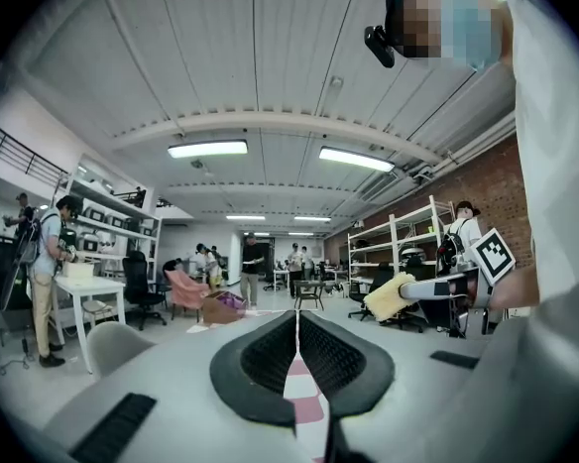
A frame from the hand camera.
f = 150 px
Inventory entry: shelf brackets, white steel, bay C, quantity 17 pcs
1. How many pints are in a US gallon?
8 pints
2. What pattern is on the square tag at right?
It has a blocky black-and-white pattern, like a printed marker code.
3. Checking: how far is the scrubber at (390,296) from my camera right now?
~0.20 m
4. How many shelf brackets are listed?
17 pcs
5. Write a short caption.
A gripper's view of a busy workshop with people, shelves and a brick wall.
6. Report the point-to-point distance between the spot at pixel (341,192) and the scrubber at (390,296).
~3.89 m
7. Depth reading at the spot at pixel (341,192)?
~3.73 m
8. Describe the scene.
This is a wide-angle view of a large, bright workspace with a white ceiling, long lights and a brick wall on the right. Several people are standing around among tables, chairs and white shelving. Dark gripper jaws are in the foreground, and another gripper on the right holds a pale yellow block.
